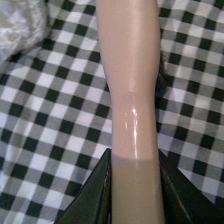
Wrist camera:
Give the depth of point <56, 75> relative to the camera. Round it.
~18 centimeters
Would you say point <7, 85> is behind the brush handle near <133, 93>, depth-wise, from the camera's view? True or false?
true
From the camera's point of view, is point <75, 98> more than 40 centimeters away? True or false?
false
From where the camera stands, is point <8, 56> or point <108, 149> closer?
point <108, 149>
